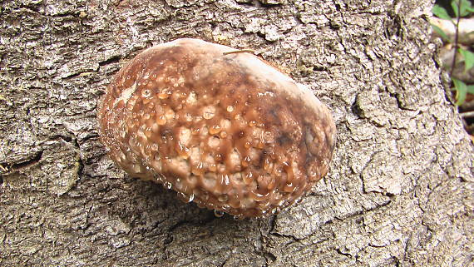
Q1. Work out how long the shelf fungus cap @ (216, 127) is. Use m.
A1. 0.100 m or so.

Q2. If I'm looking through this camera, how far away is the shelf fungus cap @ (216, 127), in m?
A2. It's roughly 0.221 m from the lens.

